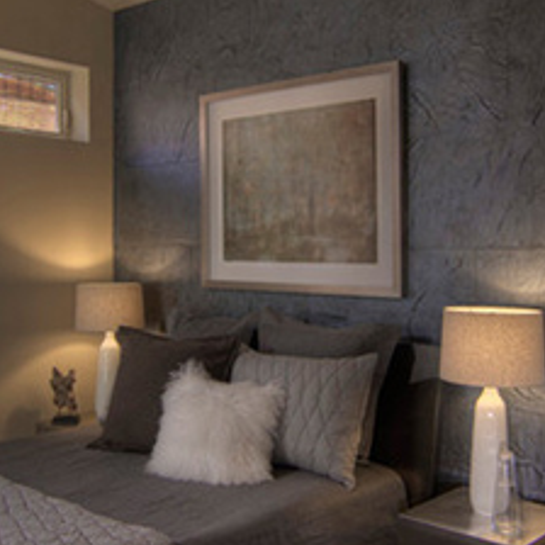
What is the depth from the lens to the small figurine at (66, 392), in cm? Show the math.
Edge pixels: (58, 366), (61, 426)
Real span across the view ≈ 30.8 cm
Apparent span = √((61 - 58)² + (426 - 366)²) = 60 px
Focal length ≈ 770 px
Distance from the camera = focal length × real span / apparent span = 770 × 30.8 / 60 = 395.3 cm
